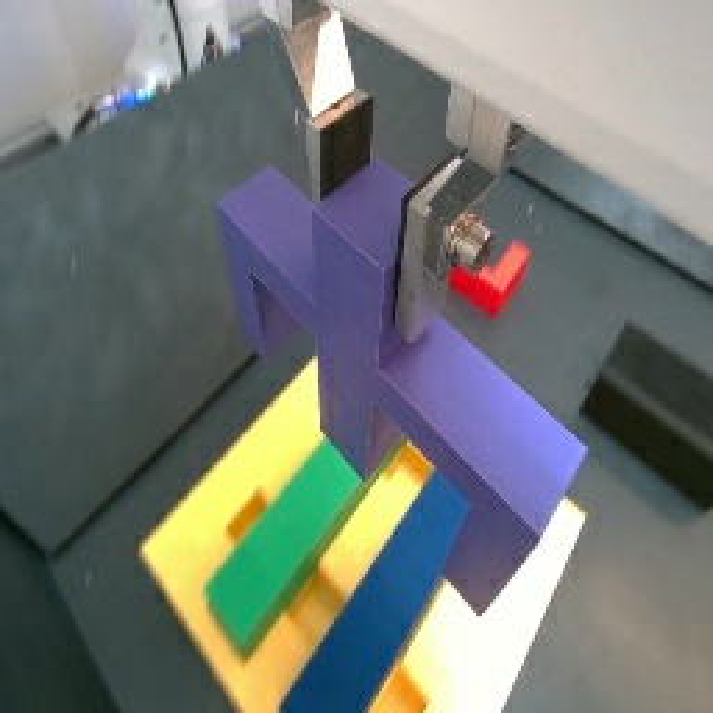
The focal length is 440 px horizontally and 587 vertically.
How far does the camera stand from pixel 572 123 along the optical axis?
6.3 centimetres

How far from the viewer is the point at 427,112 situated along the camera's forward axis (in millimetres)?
590

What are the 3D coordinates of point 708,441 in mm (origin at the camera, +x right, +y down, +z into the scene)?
(344, 59, 412)

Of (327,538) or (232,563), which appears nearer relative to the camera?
(232,563)

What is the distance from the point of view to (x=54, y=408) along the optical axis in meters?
0.351

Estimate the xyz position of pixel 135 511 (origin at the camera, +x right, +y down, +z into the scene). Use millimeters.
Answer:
(-185, 99, 376)

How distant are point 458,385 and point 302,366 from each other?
0.314 m

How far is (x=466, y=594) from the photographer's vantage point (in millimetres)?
184

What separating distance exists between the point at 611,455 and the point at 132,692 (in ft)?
1.412

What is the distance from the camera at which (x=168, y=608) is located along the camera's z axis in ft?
1.108

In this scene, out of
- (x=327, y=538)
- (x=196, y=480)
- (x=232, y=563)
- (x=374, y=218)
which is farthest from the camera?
(x=196, y=480)

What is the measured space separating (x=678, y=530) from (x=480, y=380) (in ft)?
1.125

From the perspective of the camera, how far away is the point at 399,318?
140mm

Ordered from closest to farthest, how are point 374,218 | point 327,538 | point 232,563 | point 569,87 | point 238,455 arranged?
point 569,87 → point 374,218 → point 232,563 → point 327,538 → point 238,455

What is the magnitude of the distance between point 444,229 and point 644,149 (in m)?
0.056

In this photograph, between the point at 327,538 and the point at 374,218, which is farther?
the point at 327,538

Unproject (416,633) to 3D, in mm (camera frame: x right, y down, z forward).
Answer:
(44, 134, 282)

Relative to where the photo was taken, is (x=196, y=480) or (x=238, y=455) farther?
(x=196, y=480)

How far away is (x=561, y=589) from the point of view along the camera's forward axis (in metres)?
0.350

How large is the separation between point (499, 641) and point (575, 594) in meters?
0.108

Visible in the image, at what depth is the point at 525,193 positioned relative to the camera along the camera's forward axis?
1.987 feet

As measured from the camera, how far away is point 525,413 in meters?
0.148

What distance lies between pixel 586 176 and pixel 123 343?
60.1 centimetres
